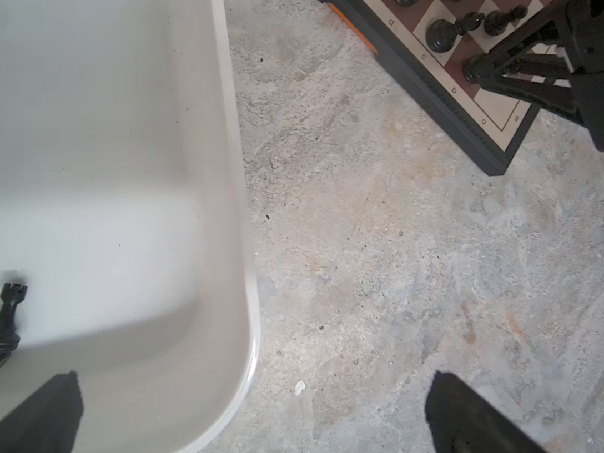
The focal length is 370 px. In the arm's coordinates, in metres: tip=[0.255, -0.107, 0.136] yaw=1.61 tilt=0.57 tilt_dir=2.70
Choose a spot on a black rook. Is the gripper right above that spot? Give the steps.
Black rook: at (8, 315)
Where the gripper would land: (187, 282)
Offset right in the image ≈ -0.088 m
Offset up in the image ≈ -0.007 m
Image right, in the arm's axes = (cos(yaw), sin(yaw)) = (cos(1.61), sin(1.61)) = (-0.039, 0.999)
Image up, in the arm's axes = (-sin(yaw), cos(yaw)) = (-0.999, -0.039)
Move = offset right × image right + offset up × image up = -0.088 × (-0.039, 0.999) + (-0.007) × (-0.999, -0.039) = (0.010, -0.088) m
Goal = tip + move = (0.255, -0.107) + (0.010, -0.088) = (0.265, -0.195) m
Distance to move = √(0.010² + (-0.088)²) = 0.089 m
Lined up (within 0.02 m)? 0.089 ≥ 0.02, so no
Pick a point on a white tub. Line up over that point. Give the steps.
White tub: at (230, 114)
Where the gripper would land: (187, 282)
Offset right in the image ≈ 0.009 m
Offset up in the image ≈ 0.080 m
Image right, in the arm's axes = (cos(yaw), sin(yaw)) = (cos(1.61), sin(1.61)) = (-0.039, 0.999)
Image up, in the arm's axes = (-sin(yaw), cos(yaw)) = (-0.999, -0.039)
Move = offset right × image right + offset up × image up = 0.009 × (-0.039, 0.999) + 0.080 × (-0.999, -0.039) = (-0.080, 0.006) m
Goal = tip + move = (0.255, -0.107) + (-0.080, 0.006) = (0.175, -0.101) m
Distance to move = √((-0.080)² + 0.006²) = 0.080 m
Already lined up (within 0.02 m)? 0.080 ≥ 0.02, so no
